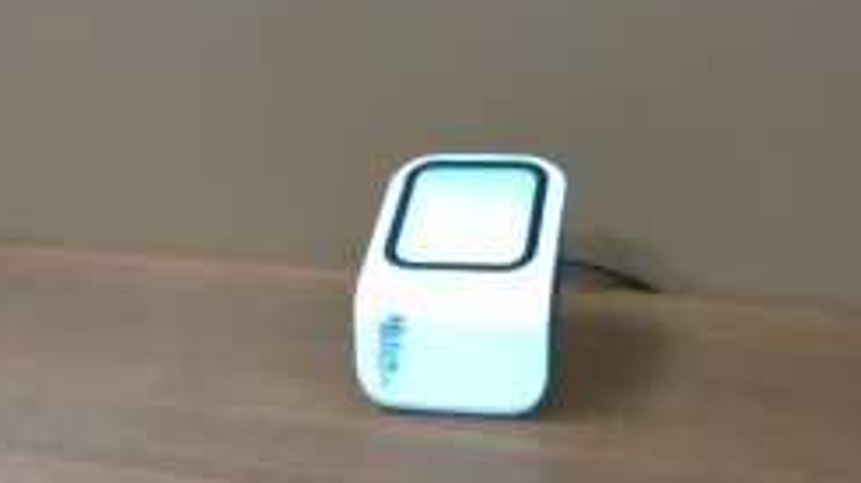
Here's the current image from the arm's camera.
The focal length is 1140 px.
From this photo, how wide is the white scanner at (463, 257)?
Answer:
9.0 cm.
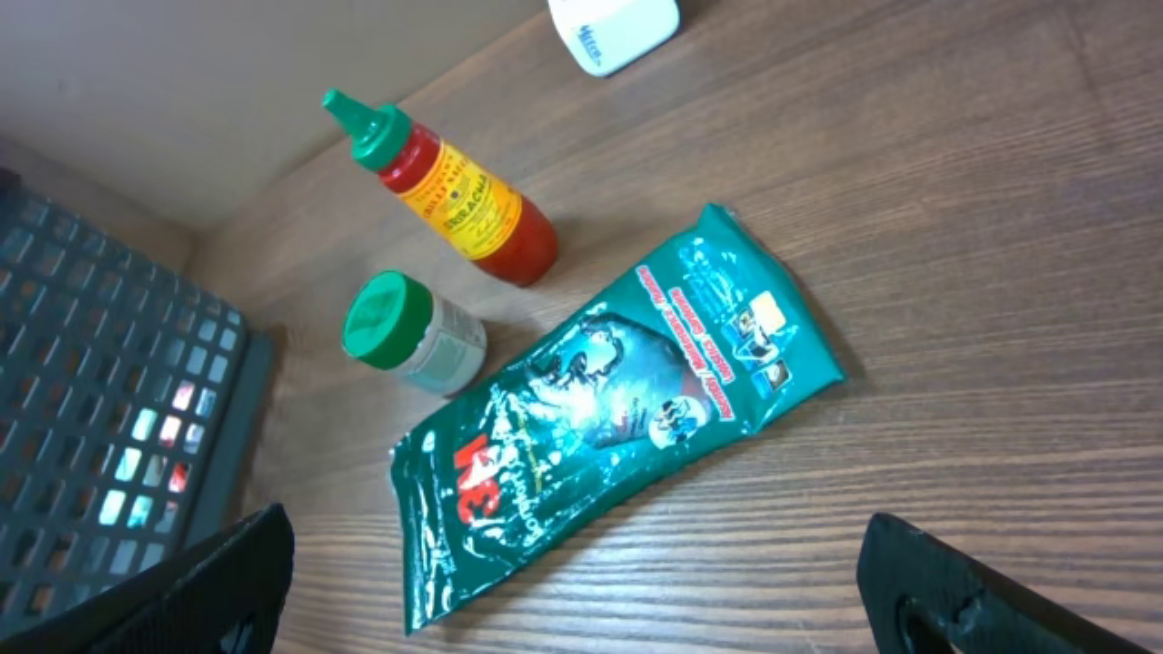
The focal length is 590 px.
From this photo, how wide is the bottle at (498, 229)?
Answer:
4.7 cm.
